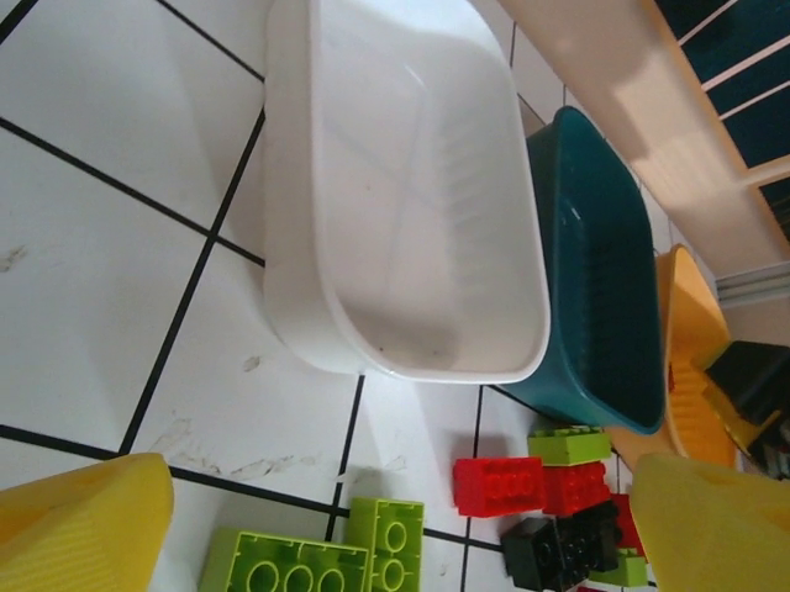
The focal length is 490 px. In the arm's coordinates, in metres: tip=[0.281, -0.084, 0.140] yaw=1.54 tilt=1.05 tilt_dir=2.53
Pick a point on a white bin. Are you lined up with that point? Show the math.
White bin: at (407, 186)
Where the gripper would land if lowered straight down: (156, 475)
Gap right in the picture: about 0.128 m
Gap up in the picture: about 0.180 m
Picture right, in the arm's axes = (cos(yaw), sin(yaw)) = (cos(1.54), sin(1.54)) = (0.031, 1.000)
Picture up, in the arm's axes = (-sin(yaw), cos(yaw)) = (-1.000, 0.031)
Move = gap right * picture right + gap up * picture up = 0.128 * (0.031, 1.000) + 0.180 * (-1.000, 0.031) = (-0.176, 0.134) m
New position = tip + move = (0.281, -0.084) + (-0.176, 0.134) = (0.105, 0.050) m
Distance to move = sqrt((-0.176)^2 + 0.134^2) = 0.221 m
Lined up (within 0.02 m)? 0.221 >= 0.02, so no
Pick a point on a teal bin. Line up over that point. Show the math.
Teal bin: at (593, 271)
Where the gripper would land if lowered straight down: (156, 475)
Gap right in the picture: about 0.361 m
Gap up in the picture: about 0.184 m
Picture right, in the arm's axes = (cos(yaw), sin(yaw)) = (cos(1.54), sin(1.54)) = (0.031, 1.000)
Picture up, in the arm's axes = (-sin(yaw), cos(yaw)) = (-1.000, 0.031)
Move = gap right * picture right + gap up * picture up = 0.361 * (0.031, 1.000) + 0.184 * (-1.000, 0.031) = (-0.173, 0.367) m
New position = tip + move = (0.281, -0.084) + (-0.173, 0.367) = (0.108, 0.283) m
Distance to move = sqrt((-0.173)^2 + 0.367^2) = 0.406 m
Lined up before moving (within 0.02 m)? 0.406 >= 0.02, so no
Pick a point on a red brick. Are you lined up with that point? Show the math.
Red brick: at (501, 484)
Where the gripper would land if lowered straight down: (156, 475)
Gap right in the picture: about 0.189 m
Gap up in the picture: about -0.004 m
Picture right, in the arm's axes = (cos(yaw), sin(yaw)) = (cos(1.54), sin(1.54)) = (0.031, 1.000)
Picture up, in the arm's axes = (-sin(yaw), cos(yaw)) = (-1.000, 0.031)
Move = gap right * picture right + gap up * picture up = 0.189 * (0.031, 1.000) + (-0.004) * (-1.000, 0.031) = (0.010, 0.189) m
New position = tip + move = (0.281, -0.084) + (0.010, 0.189) = (0.291, 0.105) m
Distance to move = sqrt(0.010^2 + 0.189^2) = 0.189 m
Lined up (within 0.02 m)? 0.189 >= 0.02, so no
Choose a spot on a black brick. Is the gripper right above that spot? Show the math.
Black brick: at (556, 543)
Where the gripper would land if lowered straight down: (156, 475)
Gap right in the picture: about 0.240 m
Gap up in the picture: about -0.040 m
Picture right, in the arm's axes = (cos(yaw), sin(yaw)) = (cos(1.54), sin(1.54)) = (0.031, 1.000)
Picture up, in the arm's axes = (-sin(yaw), cos(yaw)) = (-1.000, 0.031)
Move = gap right * picture right + gap up * picture up = 0.240 * (0.031, 1.000) + (-0.040) * (-1.000, 0.031) = (0.047, 0.239) m
New position = tip + move = (0.281, -0.084) + (0.047, 0.239) = (0.328, 0.155) m
Distance to move = sqrt(0.047^2 + 0.239^2) = 0.244 m
Lined up (within 0.02 m)? 0.244 >= 0.02, so no
